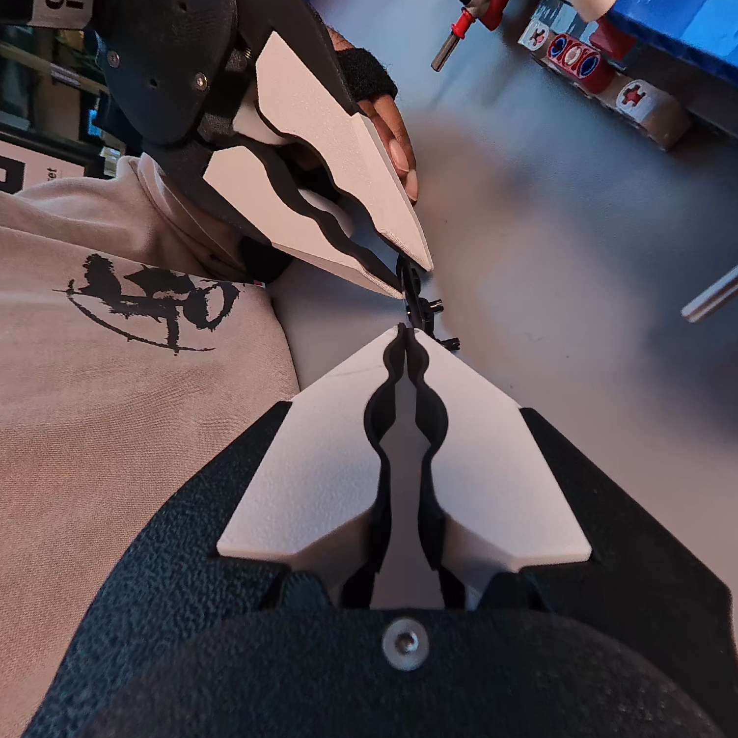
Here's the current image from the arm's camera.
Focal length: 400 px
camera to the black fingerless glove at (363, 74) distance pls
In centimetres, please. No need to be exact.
About 17 centimetres.
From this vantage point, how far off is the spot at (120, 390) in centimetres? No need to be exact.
About 26 centimetres.
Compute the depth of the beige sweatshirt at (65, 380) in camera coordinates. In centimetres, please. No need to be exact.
About 25 centimetres.
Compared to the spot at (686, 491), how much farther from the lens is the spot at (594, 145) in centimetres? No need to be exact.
About 3 centimetres.
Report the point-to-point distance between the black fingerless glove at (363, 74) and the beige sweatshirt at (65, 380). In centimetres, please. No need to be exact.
About 23 centimetres.
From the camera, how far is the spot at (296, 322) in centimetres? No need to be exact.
About 31 centimetres.
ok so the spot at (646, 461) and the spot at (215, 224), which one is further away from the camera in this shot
The spot at (215, 224).
